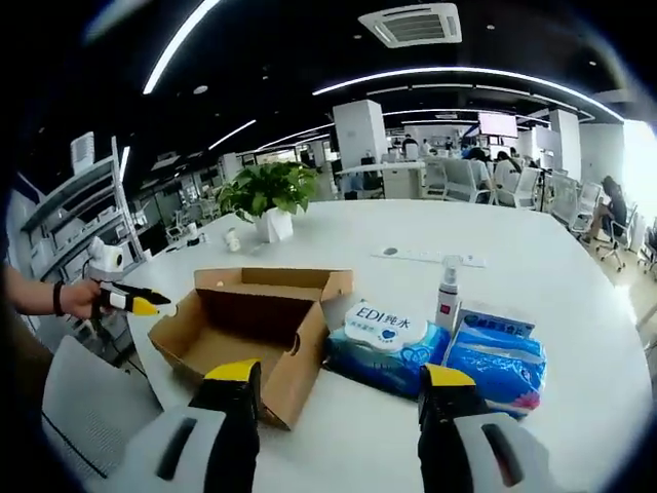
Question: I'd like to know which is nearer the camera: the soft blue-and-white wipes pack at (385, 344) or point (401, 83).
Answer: soft blue-and-white wipes pack at (385, 344)

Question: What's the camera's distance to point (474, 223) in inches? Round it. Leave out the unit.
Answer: 25

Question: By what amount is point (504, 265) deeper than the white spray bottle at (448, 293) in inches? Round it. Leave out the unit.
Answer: 6

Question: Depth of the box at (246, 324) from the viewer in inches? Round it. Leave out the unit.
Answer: 14

